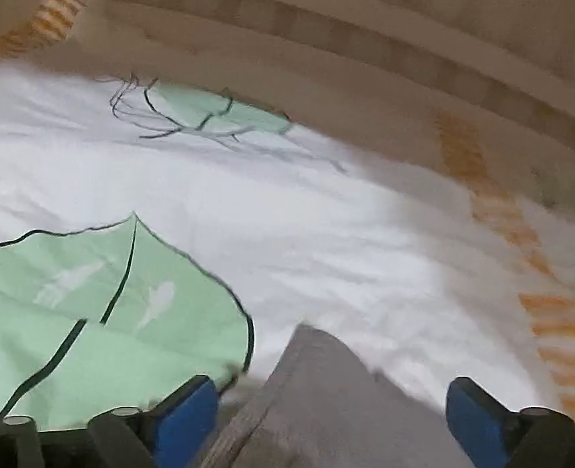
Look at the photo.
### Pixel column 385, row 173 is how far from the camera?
approximately 25.6 inches

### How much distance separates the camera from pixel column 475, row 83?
approximately 39.8 inches

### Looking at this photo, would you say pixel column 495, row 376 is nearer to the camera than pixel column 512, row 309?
yep

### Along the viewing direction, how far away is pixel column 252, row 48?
approximately 37.7 inches

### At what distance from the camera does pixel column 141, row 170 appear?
approximately 18.5 inches

